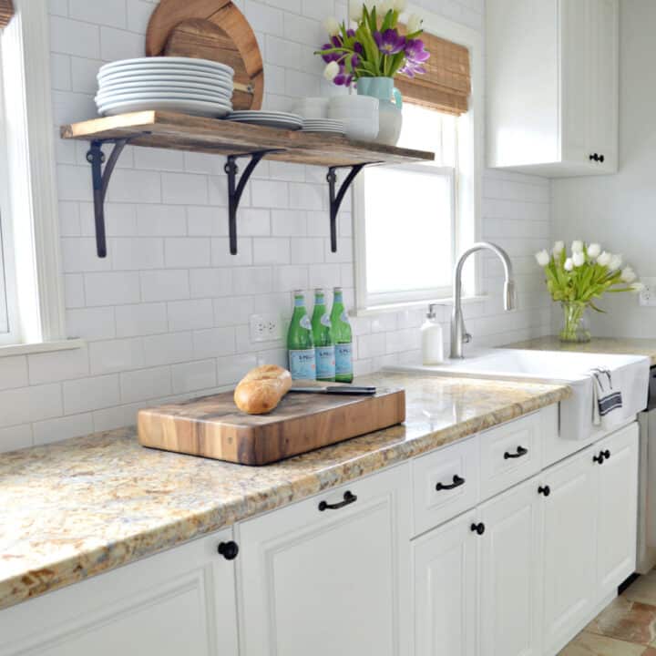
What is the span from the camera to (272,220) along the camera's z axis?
2.58 meters

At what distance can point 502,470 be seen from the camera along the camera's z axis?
7.68 ft

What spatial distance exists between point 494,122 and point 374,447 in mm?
2281

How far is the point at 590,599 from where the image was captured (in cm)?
291

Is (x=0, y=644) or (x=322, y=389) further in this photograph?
(x=322, y=389)

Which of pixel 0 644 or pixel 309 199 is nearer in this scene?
pixel 0 644

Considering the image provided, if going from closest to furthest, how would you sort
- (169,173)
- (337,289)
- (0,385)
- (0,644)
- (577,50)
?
(0,644) → (0,385) → (169,173) → (337,289) → (577,50)

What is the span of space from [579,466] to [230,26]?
182 centimetres

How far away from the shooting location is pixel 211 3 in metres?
2.31

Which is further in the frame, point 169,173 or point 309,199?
point 309,199

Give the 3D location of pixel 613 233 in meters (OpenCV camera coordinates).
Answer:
(1.43, -0.47, 4.07)

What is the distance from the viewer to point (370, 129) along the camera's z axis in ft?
8.00

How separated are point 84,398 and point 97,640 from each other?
882 mm

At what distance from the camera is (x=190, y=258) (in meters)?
2.31

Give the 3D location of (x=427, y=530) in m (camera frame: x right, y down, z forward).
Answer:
(0.25, 0.51, 2.05)

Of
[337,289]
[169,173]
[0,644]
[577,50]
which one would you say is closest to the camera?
[0,644]

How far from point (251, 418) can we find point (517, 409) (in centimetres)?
91

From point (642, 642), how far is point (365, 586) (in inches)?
61.2

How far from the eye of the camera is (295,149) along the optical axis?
228 centimetres

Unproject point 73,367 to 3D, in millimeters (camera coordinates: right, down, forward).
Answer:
(-634, 99, 2018)

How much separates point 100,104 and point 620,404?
1.97 m

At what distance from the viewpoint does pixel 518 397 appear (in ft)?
7.98

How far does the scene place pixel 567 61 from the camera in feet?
11.6
